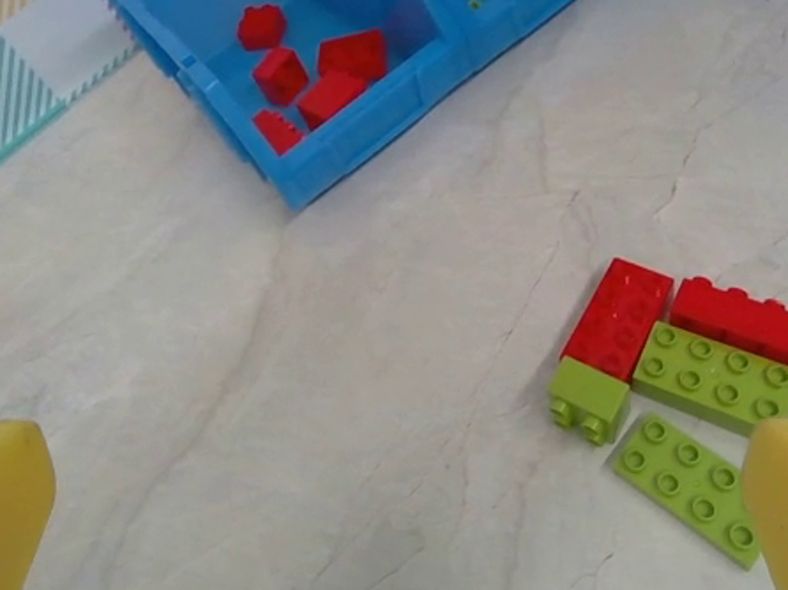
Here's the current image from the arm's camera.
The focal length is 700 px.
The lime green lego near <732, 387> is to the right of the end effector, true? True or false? True
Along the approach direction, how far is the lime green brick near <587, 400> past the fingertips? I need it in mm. 167 mm from the fingertips.
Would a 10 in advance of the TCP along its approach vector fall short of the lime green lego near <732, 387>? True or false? False
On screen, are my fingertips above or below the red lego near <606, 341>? In the shot, the fingertips are below the red lego near <606, 341>.
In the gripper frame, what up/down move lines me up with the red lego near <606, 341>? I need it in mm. For the arm to point straight at the red lego near <606, 341>, its up/down shift in the gripper's own frame is 136 mm down.
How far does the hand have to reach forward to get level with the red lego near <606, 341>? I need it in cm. Around 19.9 cm to go.
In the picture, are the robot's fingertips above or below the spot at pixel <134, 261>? In the picture, the robot's fingertips are below the spot at pixel <134, 261>.
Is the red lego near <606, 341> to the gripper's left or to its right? Right for the red lego near <606, 341>.
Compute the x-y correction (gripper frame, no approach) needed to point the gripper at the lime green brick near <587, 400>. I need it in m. Move the gripper 0.086 m to the right and 0.143 m down.
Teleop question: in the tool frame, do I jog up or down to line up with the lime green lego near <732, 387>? In the end effector's frame, the vertical direction toward the lime green lego near <732, 387> is down.
